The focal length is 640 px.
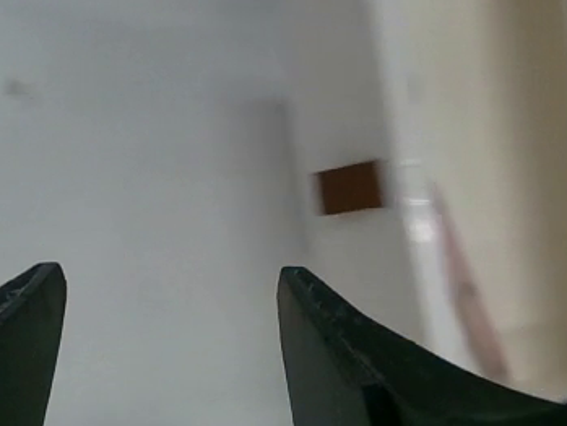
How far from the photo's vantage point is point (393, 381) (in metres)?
0.083

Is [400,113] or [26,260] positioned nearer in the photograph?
[400,113]

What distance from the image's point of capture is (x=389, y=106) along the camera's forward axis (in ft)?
0.847

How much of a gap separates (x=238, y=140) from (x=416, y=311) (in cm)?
24.6

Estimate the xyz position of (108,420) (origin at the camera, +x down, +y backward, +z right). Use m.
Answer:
(0.135, -0.402, -0.114)

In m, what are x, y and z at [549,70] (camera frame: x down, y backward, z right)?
(-0.075, -0.352, 0.138)

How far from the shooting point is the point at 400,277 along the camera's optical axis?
0.264 metres

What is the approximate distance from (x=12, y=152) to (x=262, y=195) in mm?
182

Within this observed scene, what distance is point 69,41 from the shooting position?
0.412 meters

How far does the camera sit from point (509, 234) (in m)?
0.360

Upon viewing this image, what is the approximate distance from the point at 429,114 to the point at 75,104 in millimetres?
226

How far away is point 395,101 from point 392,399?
0.197m

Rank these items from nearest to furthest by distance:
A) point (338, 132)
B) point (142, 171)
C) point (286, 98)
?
point (338, 132)
point (142, 171)
point (286, 98)

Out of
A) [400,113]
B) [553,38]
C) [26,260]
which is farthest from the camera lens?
[26,260]

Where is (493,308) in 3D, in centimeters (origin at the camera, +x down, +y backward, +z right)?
(5.0, -34.9, 10.8)

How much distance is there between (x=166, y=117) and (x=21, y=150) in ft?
0.341

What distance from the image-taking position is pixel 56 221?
1.303 feet

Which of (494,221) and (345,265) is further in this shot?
(494,221)

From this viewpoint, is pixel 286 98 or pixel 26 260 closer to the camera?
pixel 26 260

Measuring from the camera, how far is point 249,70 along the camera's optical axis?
0.480 meters

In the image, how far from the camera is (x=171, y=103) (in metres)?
0.446

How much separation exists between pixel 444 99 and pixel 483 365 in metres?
0.139

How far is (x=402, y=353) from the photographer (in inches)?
3.73
